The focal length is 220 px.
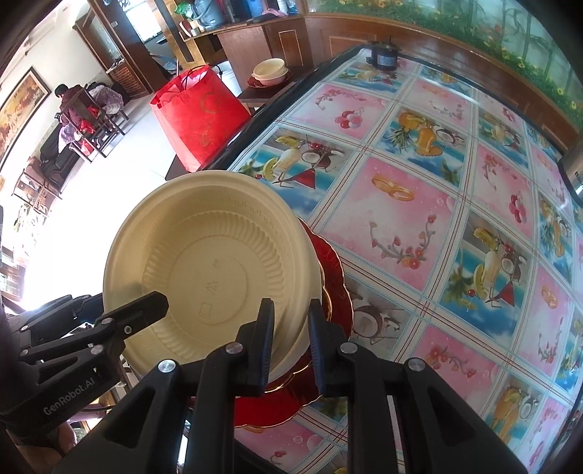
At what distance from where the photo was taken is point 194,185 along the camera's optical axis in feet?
0.467

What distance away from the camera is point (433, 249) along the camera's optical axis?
0.653 feet

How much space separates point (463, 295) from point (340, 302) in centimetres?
14.1

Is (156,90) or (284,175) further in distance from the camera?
(156,90)

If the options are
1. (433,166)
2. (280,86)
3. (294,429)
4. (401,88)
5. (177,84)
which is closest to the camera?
(294,429)

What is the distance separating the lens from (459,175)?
220 millimetres

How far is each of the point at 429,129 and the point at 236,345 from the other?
1.177 ft

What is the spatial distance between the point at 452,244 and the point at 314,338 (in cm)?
20.2

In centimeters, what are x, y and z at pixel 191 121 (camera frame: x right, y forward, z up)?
(-24.8, 46.6, 31.6)

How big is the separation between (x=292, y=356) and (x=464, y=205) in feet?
0.828

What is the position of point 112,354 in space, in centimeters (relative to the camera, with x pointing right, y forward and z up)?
(-8.2, 7.1, -5.0)

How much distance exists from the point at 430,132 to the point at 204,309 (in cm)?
35.9

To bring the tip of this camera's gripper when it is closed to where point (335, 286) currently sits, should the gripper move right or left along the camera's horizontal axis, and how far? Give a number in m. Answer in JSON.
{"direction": "right", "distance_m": 0.034}

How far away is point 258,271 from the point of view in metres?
0.157

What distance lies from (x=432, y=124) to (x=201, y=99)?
0.505 m

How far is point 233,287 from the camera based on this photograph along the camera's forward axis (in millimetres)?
158

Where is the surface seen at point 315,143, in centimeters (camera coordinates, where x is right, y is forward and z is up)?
(3.6, 27.7, 13.9)

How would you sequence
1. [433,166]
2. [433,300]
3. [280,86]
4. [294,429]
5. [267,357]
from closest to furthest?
[267,357]
[294,429]
[433,300]
[433,166]
[280,86]

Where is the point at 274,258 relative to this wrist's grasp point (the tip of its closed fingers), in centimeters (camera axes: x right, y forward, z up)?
(-1.1, 2.4, 2.8)

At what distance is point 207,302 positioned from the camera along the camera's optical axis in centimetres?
15.6

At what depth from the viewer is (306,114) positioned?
0.305 metres

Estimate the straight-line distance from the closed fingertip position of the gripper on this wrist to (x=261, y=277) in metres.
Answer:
0.037

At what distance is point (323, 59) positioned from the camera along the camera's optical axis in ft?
3.273

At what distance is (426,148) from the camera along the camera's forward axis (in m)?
0.244

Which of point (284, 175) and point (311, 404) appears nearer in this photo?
point (311, 404)

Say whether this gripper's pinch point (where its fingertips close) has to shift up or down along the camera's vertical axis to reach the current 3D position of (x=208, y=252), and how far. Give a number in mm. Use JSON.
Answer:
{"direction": "up", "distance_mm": 32}

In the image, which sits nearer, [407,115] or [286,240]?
[286,240]
